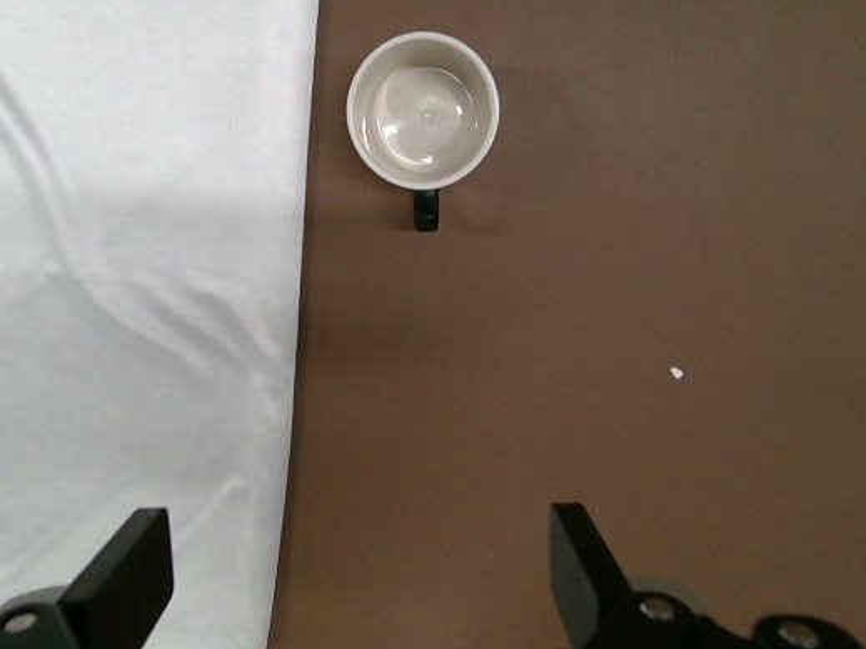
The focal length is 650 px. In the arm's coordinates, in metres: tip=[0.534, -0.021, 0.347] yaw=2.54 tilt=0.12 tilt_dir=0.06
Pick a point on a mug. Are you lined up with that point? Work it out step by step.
Mug: pixel (421, 110)
Where the gripper would land: (428, 271)
Gap right in the picture ≈ -0.005 m
Gap up in the picture ≈ 0.122 m
Picture right, in the arm's axes = (cos(yaw), sin(yaw)) = (cos(2.54), sin(2.54)) = (-0.824, 0.566)
Picture up, in the arm's axes = (-sin(yaw), cos(yaw)) = (-0.566, -0.824)
Move = gap right * picture right + gap up * picture up = -0.005 * (-0.824, 0.566) + 0.122 * (-0.566, -0.824) = (-0.065, -0.103) m
Goal = tip + move = (0.534, -0.021) + (-0.065, -0.103) = (0.469, -0.124) m
Distance to move = sqrt((-0.065)^2 + (-0.103)^2) = 0.122 m
Lined up (within 0.02 m)? 0.122 >= 0.02, so no
